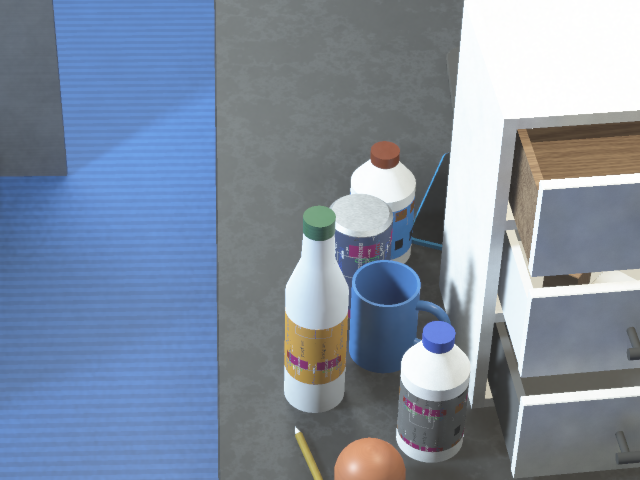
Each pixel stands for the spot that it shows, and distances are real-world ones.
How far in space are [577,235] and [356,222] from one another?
12.74 inches

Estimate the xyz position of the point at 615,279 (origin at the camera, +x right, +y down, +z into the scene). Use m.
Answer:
(0.276, 0.037, 1.763)

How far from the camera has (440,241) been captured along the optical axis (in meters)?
2.041

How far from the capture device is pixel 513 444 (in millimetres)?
1784

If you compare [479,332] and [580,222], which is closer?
[580,222]

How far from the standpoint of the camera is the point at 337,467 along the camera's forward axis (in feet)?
5.737

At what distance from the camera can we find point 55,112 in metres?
2.991

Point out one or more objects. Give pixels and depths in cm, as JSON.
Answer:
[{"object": "mug", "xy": [386, 315], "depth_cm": 184.9}]

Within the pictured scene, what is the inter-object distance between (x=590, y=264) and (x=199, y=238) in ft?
4.581

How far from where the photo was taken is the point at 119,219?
300.7 centimetres

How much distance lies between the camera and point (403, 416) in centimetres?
179.7

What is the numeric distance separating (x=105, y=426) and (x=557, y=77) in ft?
3.937

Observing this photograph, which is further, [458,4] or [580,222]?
[458,4]

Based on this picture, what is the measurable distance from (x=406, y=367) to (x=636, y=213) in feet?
0.918

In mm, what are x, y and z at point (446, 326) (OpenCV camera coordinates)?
(117, 80, 1750)

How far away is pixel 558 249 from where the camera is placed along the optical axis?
64.21 inches

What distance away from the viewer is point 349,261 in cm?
190.3
